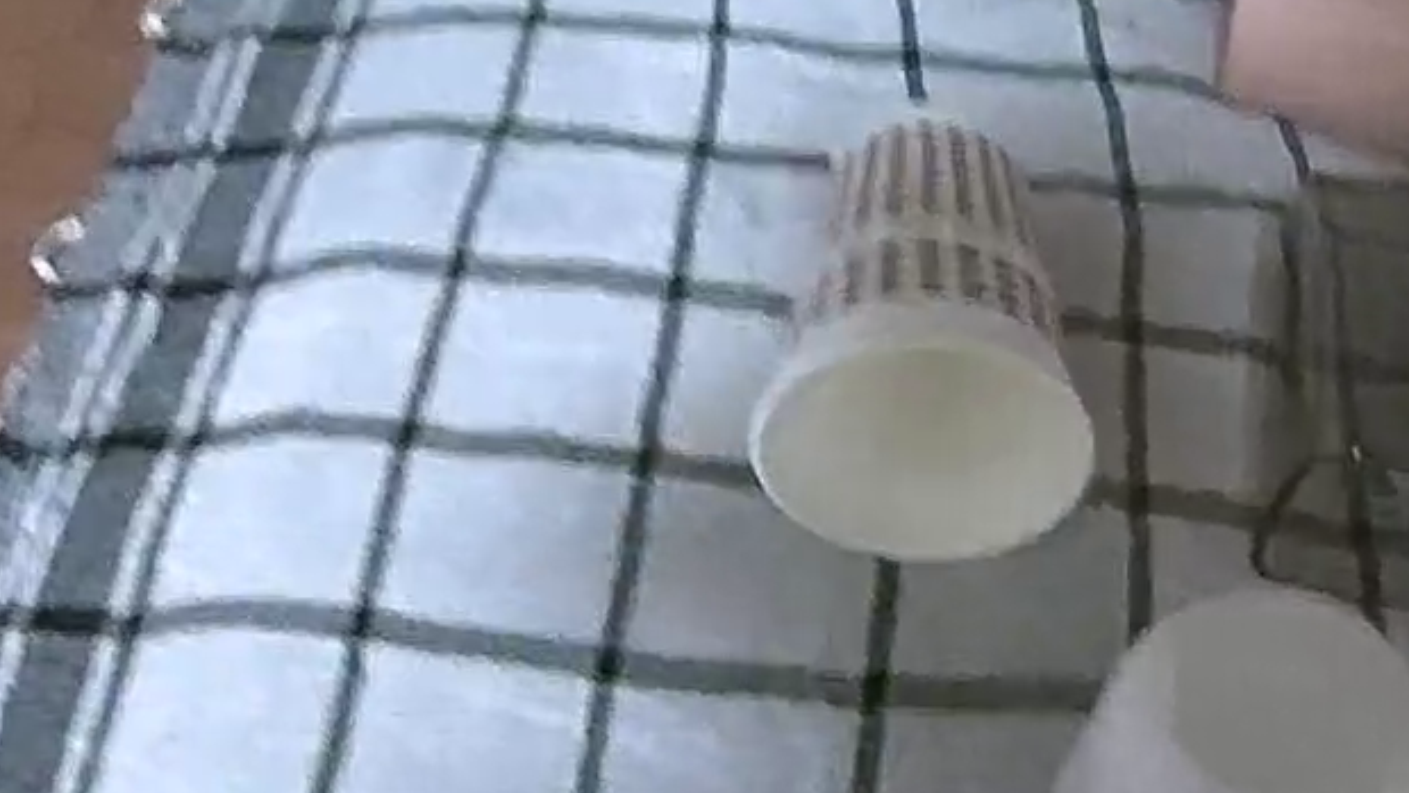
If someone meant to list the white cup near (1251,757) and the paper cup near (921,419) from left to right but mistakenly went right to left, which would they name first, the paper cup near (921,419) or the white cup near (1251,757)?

the white cup

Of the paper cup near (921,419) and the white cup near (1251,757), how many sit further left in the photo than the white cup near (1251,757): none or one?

one

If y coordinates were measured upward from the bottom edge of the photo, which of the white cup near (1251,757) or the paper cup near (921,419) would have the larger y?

the paper cup

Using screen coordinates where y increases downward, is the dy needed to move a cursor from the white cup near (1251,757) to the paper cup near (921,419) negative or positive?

negative

